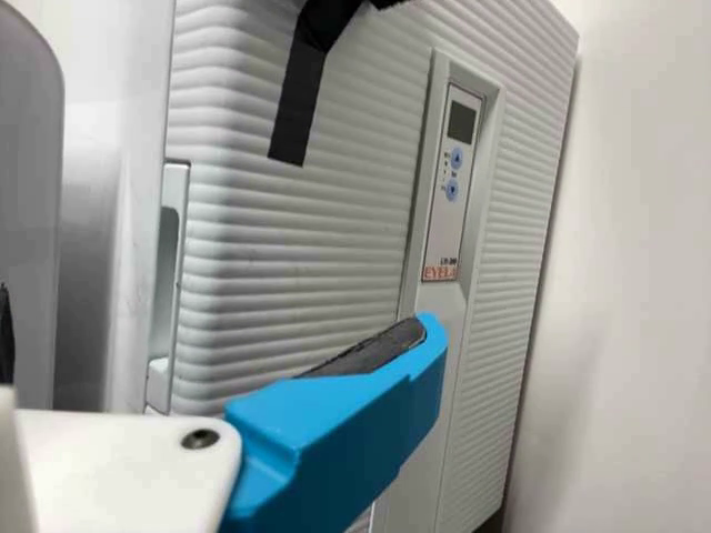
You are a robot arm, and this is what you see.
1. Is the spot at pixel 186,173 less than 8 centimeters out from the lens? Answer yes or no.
No
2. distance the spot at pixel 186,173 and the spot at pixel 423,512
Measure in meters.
0.269 meters
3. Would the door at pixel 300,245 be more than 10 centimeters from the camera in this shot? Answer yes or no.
Yes
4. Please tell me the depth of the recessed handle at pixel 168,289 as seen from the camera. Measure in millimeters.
211 millimeters
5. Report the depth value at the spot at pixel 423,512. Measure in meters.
0.337 meters
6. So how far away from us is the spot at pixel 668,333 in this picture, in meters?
0.367 meters
